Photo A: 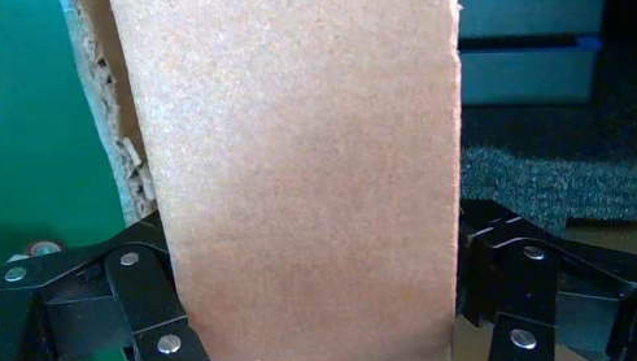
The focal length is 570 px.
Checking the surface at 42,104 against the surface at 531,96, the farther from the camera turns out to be the surface at 42,104.
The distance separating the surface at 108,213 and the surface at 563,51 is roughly 85.9 cm.
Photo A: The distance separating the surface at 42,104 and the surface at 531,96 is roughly 78.2 cm.
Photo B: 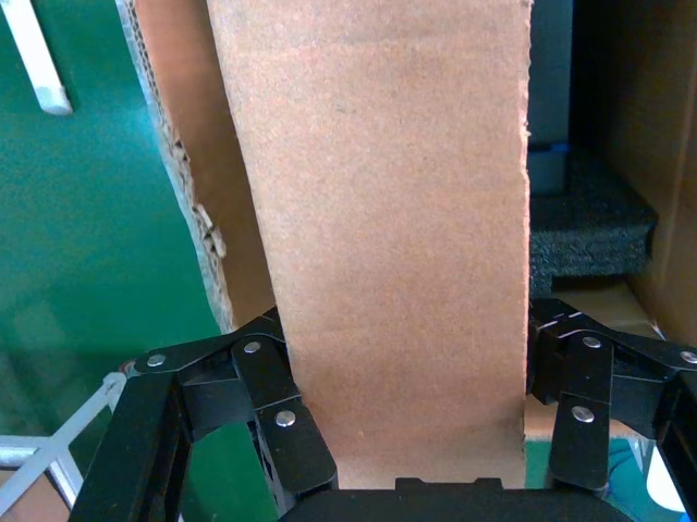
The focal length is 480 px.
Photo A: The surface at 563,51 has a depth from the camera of 36.0 cm.
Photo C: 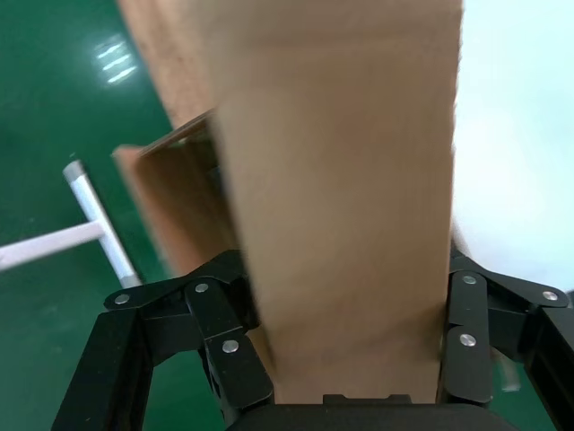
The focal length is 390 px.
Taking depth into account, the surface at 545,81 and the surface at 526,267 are 24.7 cm apart.
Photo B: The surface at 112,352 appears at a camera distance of 112.8 cm.
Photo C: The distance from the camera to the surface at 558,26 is 44.1 cm.
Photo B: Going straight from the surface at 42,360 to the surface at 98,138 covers 65.6 cm.
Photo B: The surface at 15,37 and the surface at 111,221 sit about 32.2 cm from each other.
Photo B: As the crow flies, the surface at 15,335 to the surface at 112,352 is 23.4 cm.
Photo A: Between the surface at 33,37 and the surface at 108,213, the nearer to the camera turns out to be the surface at 33,37.
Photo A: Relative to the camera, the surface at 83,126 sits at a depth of 90.1 cm.
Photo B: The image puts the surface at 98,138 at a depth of 82.9 cm.
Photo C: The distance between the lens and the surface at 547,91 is 46.1 cm.
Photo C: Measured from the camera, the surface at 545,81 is 45.8 cm away.
